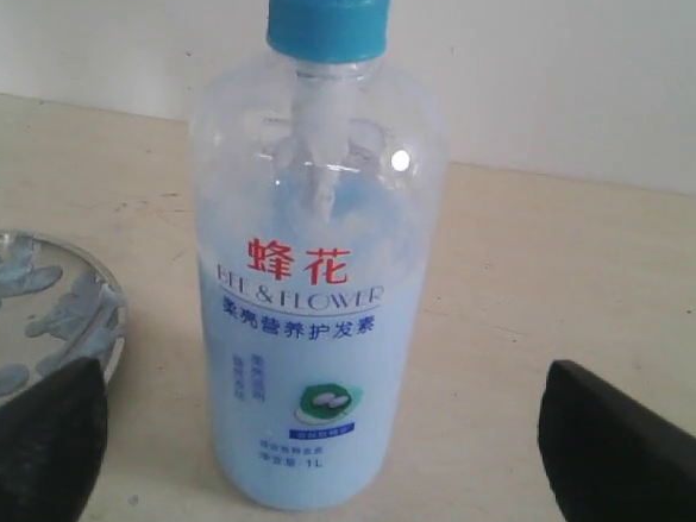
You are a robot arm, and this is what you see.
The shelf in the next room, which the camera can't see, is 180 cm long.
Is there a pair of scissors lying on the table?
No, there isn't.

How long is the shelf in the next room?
The shelf in the next room is 180 cm long.

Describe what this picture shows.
A clear plastic bottle with a blue top and pale blue contents stands on a light wooden surface, with part of a round, patterned dish to its left and dark gripper tips at the lower edges.

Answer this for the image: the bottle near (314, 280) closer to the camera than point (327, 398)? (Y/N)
Y

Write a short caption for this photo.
Bee & Flower bottle on a table

